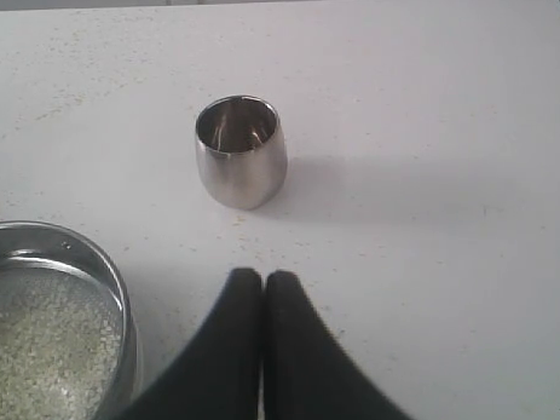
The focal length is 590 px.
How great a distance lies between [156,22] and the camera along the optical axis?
694mm

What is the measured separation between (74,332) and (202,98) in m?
0.265

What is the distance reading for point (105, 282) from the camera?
0.448m

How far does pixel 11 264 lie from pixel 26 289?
0.026 m

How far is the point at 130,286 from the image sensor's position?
465 millimetres

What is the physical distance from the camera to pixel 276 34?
661mm

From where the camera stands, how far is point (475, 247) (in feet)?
1.529

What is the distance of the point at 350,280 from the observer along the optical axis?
17.92 inches

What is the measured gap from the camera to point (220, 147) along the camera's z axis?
1.621 ft

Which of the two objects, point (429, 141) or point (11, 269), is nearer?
point (11, 269)

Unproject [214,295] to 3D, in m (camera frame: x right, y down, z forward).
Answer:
(-0.049, 0.064, 0.455)

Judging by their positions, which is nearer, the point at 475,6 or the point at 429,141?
the point at 429,141

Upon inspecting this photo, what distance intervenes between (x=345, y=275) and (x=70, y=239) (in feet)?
0.680

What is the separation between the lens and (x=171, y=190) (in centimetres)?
52.3

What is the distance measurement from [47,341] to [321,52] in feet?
1.284

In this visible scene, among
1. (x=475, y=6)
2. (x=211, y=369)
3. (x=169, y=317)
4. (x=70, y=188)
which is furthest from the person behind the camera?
(x=475, y=6)

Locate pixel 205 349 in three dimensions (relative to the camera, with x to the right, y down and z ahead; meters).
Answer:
(-0.011, 0.020, 0.087)

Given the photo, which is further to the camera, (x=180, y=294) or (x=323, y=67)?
(x=323, y=67)

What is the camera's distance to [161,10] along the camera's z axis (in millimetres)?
708

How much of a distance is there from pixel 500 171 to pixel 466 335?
0.524 ft

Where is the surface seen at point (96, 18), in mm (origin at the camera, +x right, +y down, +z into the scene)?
(-224, -233, 707)

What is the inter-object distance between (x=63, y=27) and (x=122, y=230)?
338mm

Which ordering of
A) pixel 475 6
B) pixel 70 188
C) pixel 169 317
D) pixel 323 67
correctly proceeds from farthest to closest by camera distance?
pixel 475 6 > pixel 323 67 > pixel 70 188 > pixel 169 317
